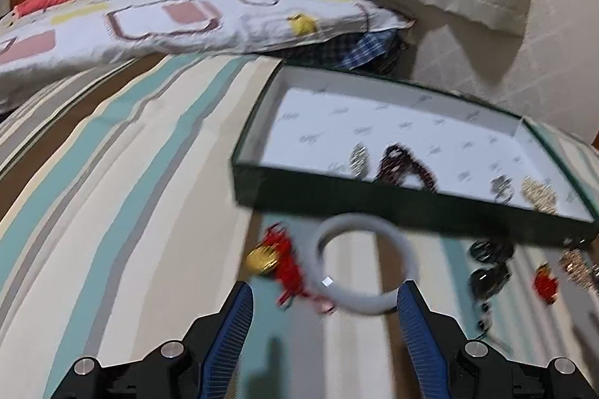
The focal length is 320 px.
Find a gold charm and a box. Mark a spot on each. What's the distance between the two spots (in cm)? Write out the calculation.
Gold charm: pixel (261, 259), depth ~ 17.2 cm
Box: pixel (309, 116), depth ~ 31.2 cm
Gap in the image plane ~ 12.4 cm
Depth gap = 31.2 - 17.2 = 14.0 cm
Straight-line distance = sqrt(gap in the image plane**2 + depth gap**2) = sqrt(12.4**2 + 14.0**2) = 18.7 cm
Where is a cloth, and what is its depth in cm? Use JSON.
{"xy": [96, 227], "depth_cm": 17.0}
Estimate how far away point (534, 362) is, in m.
0.149
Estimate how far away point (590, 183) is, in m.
0.349
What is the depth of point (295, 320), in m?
0.155
